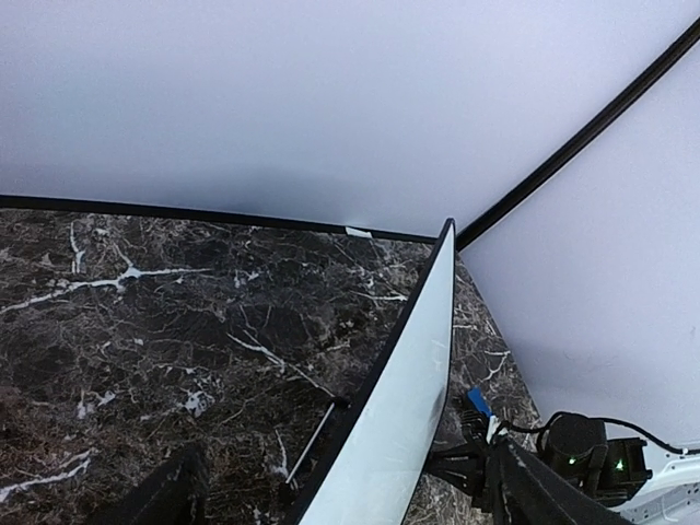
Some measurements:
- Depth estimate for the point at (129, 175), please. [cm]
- approximately 41.2 centimetres
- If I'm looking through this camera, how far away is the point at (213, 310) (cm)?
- approximately 42.6 centimetres
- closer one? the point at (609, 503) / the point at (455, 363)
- the point at (609, 503)
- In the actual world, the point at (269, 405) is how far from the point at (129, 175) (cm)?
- approximately 32.7 centimetres
